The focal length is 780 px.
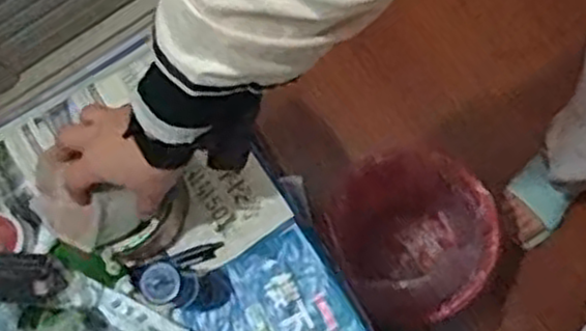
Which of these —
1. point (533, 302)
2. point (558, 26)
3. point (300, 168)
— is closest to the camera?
point (300, 168)

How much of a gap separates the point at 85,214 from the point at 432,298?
1.788 feet

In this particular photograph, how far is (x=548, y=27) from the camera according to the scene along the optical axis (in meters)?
1.355

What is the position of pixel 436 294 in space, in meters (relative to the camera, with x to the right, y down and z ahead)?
(0.194, 0.173, 1.048)

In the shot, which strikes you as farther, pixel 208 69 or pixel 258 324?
pixel 258 324

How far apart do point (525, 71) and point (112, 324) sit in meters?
0.925

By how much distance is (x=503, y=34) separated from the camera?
1340 millimetres

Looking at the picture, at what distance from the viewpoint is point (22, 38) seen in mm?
1228

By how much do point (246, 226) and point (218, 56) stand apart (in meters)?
0.320

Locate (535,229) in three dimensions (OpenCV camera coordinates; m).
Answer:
(0.385, 0.102, 1.224)

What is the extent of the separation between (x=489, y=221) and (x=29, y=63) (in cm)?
79.3

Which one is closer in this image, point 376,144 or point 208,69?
point 208,69

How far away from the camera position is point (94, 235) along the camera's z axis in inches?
26.36

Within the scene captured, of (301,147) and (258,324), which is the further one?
(301,147)

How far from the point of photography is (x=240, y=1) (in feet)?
1.326

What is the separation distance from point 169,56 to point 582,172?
0.573 m

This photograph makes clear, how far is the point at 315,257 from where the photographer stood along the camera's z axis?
0.722 metres

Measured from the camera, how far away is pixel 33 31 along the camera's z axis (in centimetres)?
122.8

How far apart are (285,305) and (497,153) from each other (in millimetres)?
776

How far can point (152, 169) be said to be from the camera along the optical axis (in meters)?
0.570

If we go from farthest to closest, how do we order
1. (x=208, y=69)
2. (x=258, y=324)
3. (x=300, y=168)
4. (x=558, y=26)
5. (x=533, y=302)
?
1. (x=558, y=26)
2. (x=533, y=302)
3. (x=300, y=168)
4. (x=258, y=324)
5. (x=208, y=69)

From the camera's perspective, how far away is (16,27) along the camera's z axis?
1.199 meters

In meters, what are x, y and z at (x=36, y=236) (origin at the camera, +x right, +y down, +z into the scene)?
(-0.243, 0.067, 0.752)
